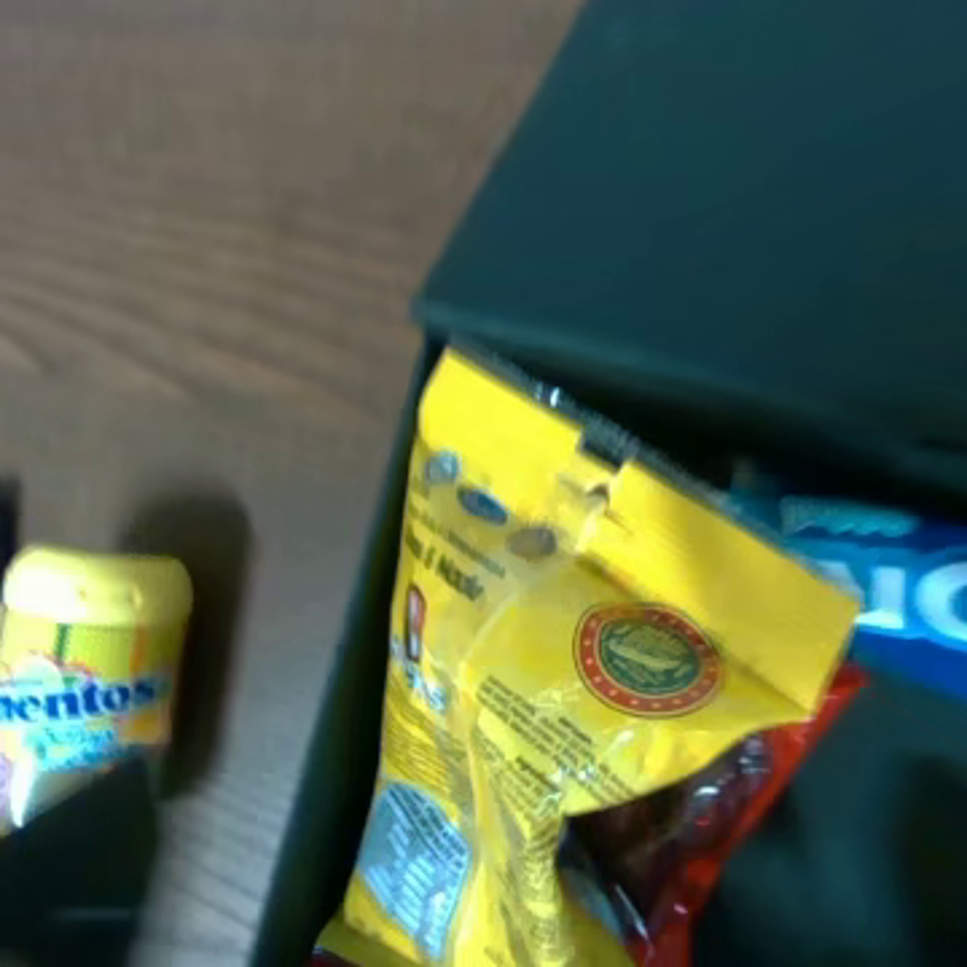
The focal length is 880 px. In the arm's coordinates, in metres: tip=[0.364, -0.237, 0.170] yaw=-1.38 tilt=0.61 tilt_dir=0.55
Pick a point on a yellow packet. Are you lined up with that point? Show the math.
Yellow packet: at (613, 632)
Spot straight below the gripper: (620, 698)
Offset right in the image: about -0.003 m
Offset up in the image: about 0.013 m
Image right, in the arm's axes = (cos(yaw), sin(yaw)) = (cos(-1.38), sin(-1.38)) = (0.190, -0.982)
Image up, in the arm's axes = (-sin(yaw), cos(yaw)) = (0.982, 0.190)
Move = offset right * image right + offset up * image up = -0.003 * (0.190, -0.982) + 0.013 * (0.982, 0.190) = (0.012, 0.005) m
Target = tip + move = (0.364, -0.237) + (0.012, 0.005) = (0.376, -0.232) m
Distance to move = sqrt(0.012^2 + 0.005^2) = 0.013 m
Lined up (within 0.02 m)? 0.013 < 0.02, so yes
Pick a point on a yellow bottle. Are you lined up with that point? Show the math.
Yellow bottle: at (95, 605)
Spot straight below the gripper: (620, 698)
Offset right in the image: about -0.168 m
Offset up in the image: about 0.015 m
Image right, in the arm's axes = (cos(yaw), sin(yaw)) = (cos(-1.38), sin(-1.38)) = (0.190, -0.982)
Image up, in the arm's axes = (-sin(yaw), cos(yaw)) = (0.982, 0.190)
Move = offset right * image right + offset up * image up = -0.168 * (0.190, -0.982) + 0.015 * (0.982, 0.190) = (-0.017, 0.168) m
Target = tip + move = (0.364, -0.237) + (-0.017, 0.168) = (0.347, -0.069) m
Distance to move = sqrt((-0.017)^2 + 0.168^2) = 0.169 m
Lined up (within 0.02 m)? 0.169 >= 0.02, so no
